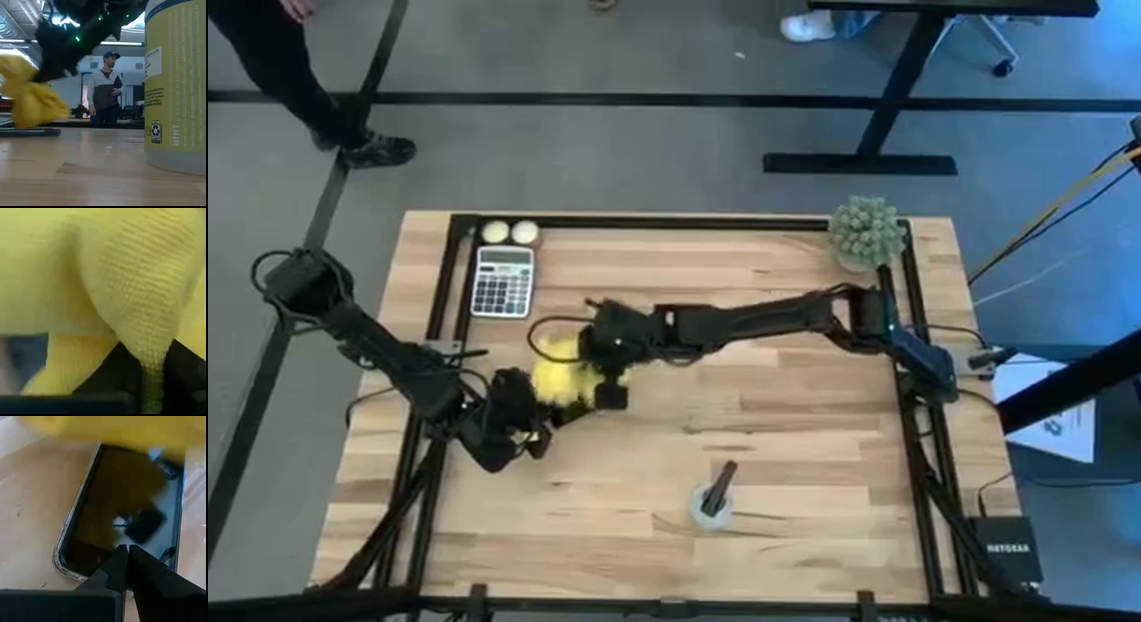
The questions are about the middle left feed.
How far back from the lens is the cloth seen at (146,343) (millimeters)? Somewhere near 84 millimeters.
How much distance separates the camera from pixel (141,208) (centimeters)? Close to 8.2 centimeters.
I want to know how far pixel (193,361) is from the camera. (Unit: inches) Estimated at 2.9 inches.
